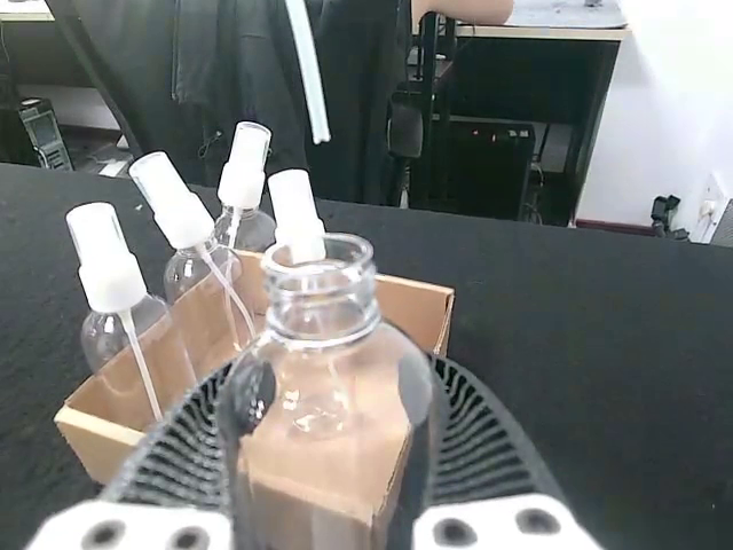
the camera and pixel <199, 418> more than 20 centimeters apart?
no
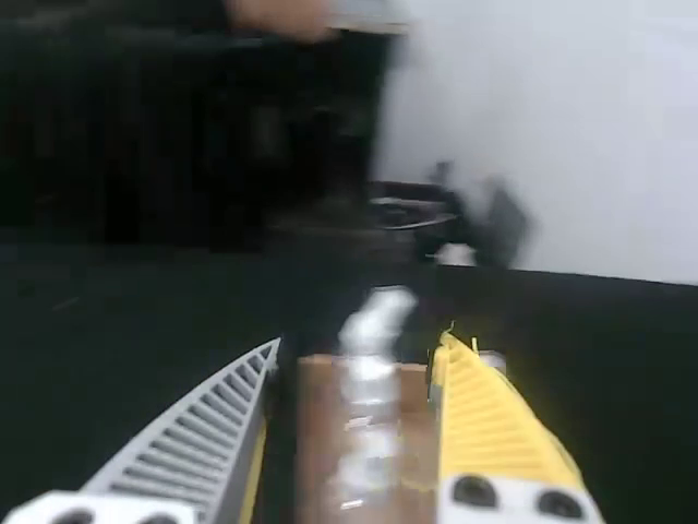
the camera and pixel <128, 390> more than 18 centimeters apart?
yes
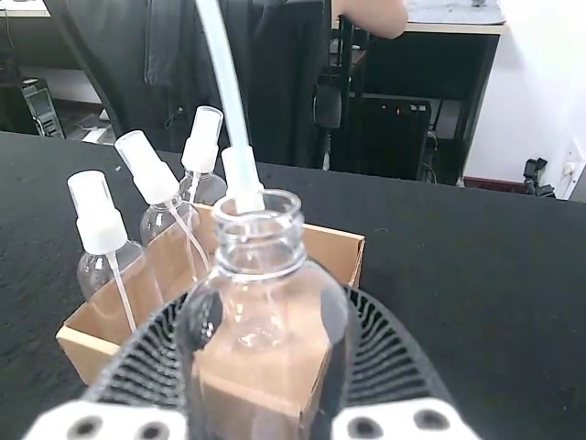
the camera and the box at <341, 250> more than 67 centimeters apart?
no
